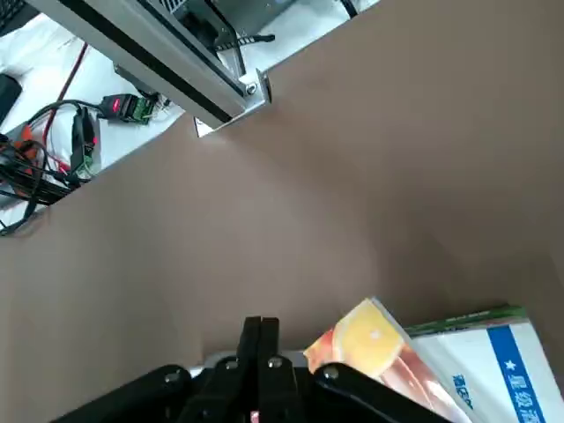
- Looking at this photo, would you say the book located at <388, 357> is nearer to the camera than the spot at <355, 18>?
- Yep
